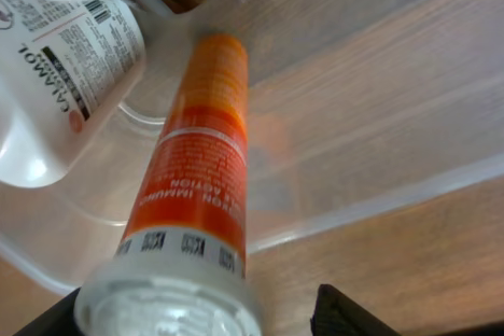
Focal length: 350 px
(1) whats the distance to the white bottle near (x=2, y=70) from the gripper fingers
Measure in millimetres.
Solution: About 78 millimetres.
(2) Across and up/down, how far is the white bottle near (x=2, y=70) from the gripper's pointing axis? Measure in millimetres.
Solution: 48 millimetres to the left, 59 millimetres up.
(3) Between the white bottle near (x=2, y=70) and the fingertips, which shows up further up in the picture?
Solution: The white bottle near (x=2, y=70).
